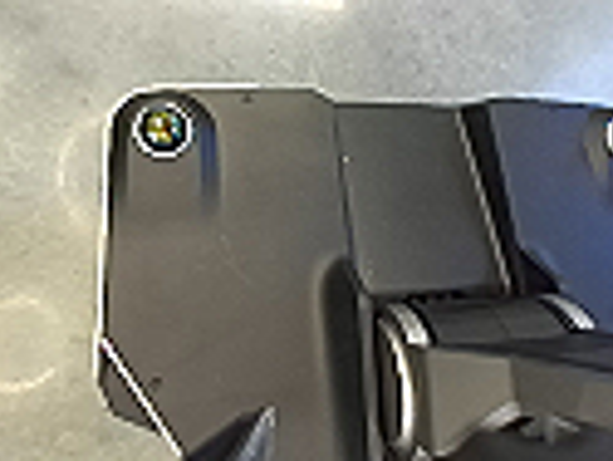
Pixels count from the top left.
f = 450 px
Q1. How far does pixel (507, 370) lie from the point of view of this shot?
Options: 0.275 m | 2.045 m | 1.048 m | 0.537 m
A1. 0.275 m

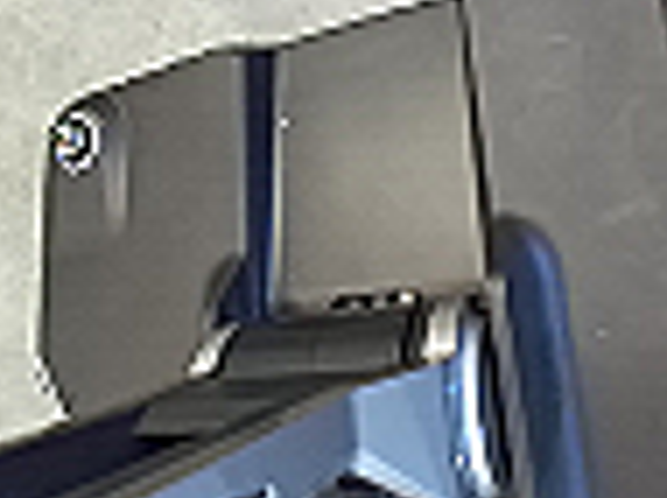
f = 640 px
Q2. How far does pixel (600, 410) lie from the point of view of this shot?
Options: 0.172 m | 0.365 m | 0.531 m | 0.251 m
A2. 0.365 m

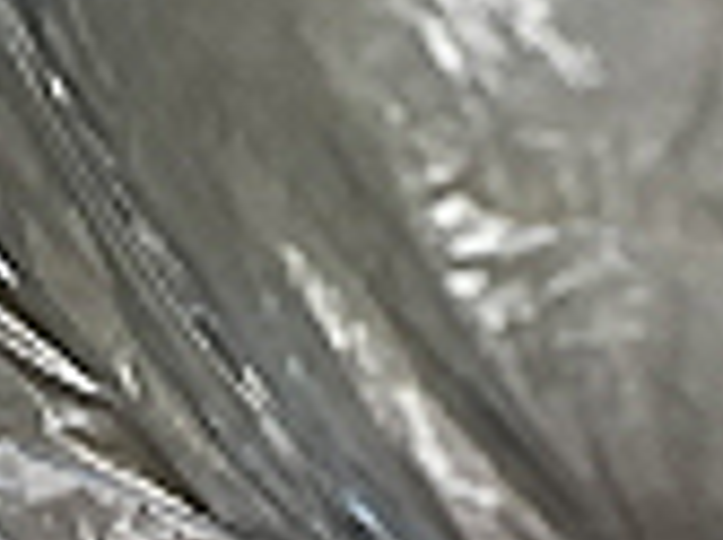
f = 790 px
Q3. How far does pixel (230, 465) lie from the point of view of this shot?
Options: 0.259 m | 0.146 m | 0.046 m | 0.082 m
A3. 0.146 m

